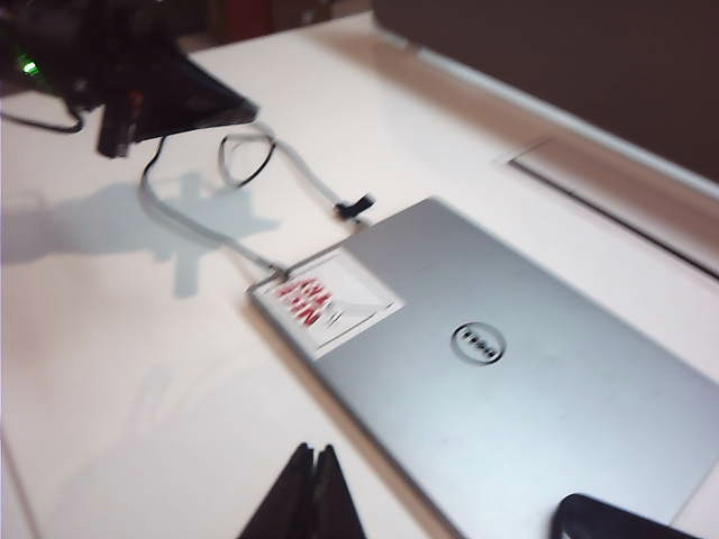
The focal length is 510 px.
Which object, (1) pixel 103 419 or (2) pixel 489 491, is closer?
(2) pixel 489 491

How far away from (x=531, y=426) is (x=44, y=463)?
0.325 m

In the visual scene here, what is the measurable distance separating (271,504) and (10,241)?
0.525m

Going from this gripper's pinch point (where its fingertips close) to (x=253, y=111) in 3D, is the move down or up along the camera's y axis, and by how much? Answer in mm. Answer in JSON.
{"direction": "up", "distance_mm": 153}

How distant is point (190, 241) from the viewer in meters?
0.499

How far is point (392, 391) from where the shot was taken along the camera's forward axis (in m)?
0.365

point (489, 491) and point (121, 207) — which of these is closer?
point (489, 491)

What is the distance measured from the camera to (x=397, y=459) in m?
0.329

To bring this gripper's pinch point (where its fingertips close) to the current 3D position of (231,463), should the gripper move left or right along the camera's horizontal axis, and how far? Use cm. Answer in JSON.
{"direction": "left", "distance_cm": 8.0}

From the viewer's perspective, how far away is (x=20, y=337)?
408mm

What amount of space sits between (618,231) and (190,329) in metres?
0.434

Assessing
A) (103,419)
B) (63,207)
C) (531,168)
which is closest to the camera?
(103,419)

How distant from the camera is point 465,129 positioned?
689 mm

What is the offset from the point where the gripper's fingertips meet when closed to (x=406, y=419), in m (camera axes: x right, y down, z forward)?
(0.036, 0.066, 0.253)

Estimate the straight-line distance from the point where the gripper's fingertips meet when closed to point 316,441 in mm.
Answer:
272

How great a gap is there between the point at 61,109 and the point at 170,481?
1.852 feet

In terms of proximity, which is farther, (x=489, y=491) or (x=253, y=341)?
(x=253, y=341)

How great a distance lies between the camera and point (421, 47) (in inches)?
33.38

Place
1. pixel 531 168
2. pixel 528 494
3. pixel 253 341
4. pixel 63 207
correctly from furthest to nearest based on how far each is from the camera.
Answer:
1. pixel 531 168
2. pixel 63 207
3. pixel 253 341
4. pixel 528 494

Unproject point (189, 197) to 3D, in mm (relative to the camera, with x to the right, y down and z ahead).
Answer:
(-191, -77, 554)

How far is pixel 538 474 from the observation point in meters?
0.325

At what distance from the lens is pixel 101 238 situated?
19.61 inches

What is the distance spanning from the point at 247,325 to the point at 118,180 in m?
0.270

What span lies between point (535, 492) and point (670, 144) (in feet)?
1.538

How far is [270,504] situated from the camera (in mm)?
81

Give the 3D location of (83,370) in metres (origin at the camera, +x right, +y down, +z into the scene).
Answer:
(-0.213, 0.077, 0.388)

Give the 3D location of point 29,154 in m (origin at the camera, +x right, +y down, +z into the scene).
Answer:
(-0.393, -0.133, 0.600)
